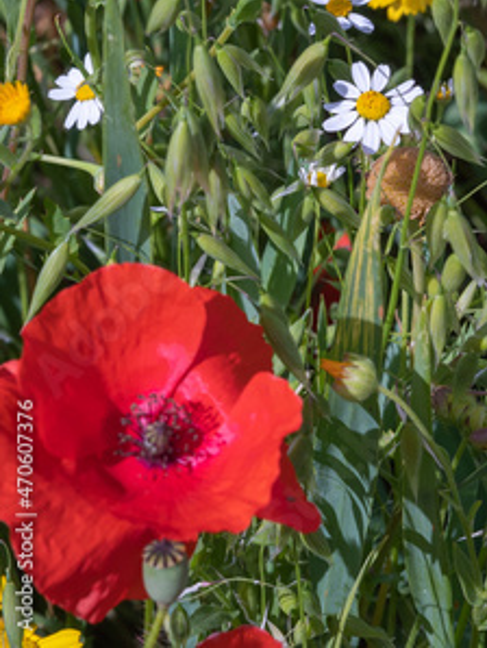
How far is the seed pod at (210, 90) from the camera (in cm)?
60.3
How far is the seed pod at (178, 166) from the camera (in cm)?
58.8
